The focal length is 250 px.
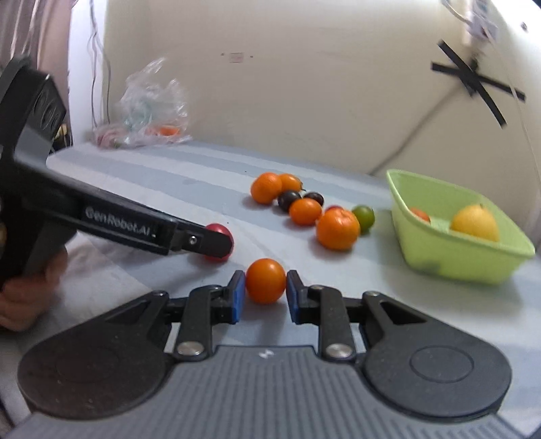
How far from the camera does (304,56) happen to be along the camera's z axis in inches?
16.26

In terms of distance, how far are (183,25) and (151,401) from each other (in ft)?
2.280

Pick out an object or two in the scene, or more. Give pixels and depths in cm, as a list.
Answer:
- orange fruit (264,280): 13.9 cm
- plastic bag (152,108): 53.7 cm

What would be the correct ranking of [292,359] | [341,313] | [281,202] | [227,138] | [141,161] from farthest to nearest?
[227,138]
[141,161]
[281,202]
[341,313]
[292,359]

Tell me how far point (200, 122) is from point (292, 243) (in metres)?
0.424

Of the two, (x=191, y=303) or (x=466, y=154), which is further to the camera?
(x=466, y=154)

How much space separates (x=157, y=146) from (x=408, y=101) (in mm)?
560

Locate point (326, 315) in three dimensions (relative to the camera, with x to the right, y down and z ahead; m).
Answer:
(0.019, 0.032, 0.076)

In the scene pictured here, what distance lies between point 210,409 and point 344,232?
205 millimetres

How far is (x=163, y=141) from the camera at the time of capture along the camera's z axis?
55.5 centimetres

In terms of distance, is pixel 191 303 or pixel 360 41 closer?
pixel 191 303

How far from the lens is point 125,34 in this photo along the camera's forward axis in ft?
1.699

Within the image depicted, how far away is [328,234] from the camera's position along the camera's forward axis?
22.7cm

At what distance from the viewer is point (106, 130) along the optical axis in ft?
1.805

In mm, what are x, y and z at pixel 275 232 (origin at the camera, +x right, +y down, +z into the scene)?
(8, 14, 259)

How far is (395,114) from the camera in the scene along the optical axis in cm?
39.9

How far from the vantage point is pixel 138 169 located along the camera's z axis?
410 mm

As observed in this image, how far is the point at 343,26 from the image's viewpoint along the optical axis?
36.1 centimetres
